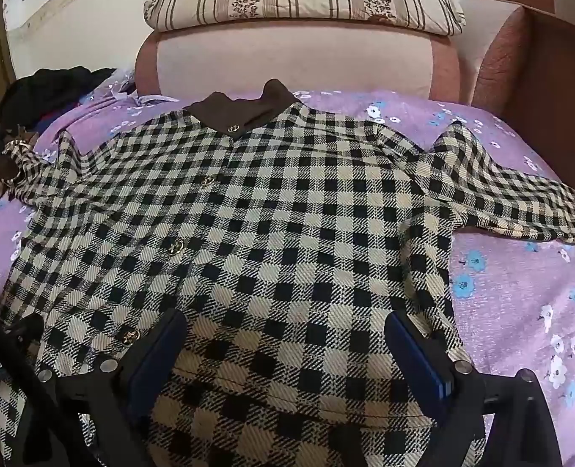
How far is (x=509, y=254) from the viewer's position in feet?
0.575

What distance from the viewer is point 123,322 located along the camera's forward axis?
0.143 metres

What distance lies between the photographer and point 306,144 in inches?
11.48

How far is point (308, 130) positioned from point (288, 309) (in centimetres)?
22.2

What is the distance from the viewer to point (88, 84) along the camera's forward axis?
0.536 m

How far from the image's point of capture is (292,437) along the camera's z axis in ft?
0.308

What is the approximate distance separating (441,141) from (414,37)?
0.400m

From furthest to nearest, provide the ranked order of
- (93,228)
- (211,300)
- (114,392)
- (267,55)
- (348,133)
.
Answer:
(267,55) → (348,133) → (93,228) → (211,300) → (114,392)

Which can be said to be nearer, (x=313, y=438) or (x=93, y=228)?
(x=313, y=438)

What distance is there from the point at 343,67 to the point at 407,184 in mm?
389

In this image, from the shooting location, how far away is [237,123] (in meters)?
0.318

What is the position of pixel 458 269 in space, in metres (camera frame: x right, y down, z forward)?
(0.136, 0.028, 0.173)

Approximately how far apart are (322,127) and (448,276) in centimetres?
23.9

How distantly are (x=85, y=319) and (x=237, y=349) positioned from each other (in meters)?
0.111

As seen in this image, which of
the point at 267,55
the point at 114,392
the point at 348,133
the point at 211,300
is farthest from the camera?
the point at 267,55

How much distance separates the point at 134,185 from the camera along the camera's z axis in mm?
256

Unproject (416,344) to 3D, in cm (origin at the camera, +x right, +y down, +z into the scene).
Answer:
(4.9, 4.2, 8.4)

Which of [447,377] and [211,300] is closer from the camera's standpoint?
[447,377]

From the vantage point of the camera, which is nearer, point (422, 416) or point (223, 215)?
point (422, 416)

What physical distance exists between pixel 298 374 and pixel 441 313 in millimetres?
94

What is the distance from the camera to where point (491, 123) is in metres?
0.398

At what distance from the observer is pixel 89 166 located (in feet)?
0.963

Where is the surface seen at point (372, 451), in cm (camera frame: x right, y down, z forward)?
(4.3, 10.9, 9.1)
